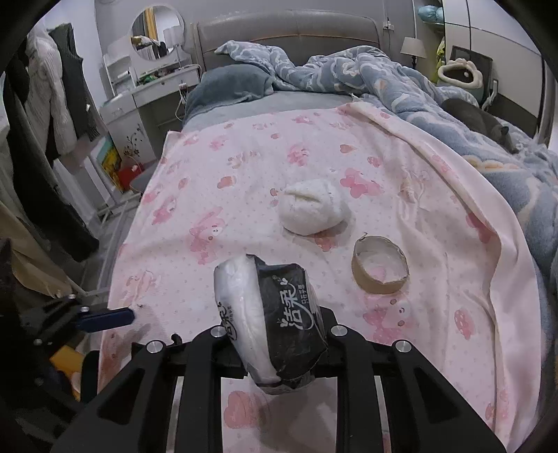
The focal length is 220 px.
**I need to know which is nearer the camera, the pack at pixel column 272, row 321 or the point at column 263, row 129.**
the pack at pixel column 272, row 321

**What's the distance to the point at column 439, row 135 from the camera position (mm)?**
about 220 mm

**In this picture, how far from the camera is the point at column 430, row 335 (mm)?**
about 107 mm

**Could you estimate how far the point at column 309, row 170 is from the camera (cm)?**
about 29.3 cm

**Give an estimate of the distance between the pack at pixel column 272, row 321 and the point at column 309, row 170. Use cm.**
about 26.0 cm

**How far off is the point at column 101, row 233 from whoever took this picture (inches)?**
about 37.9 in

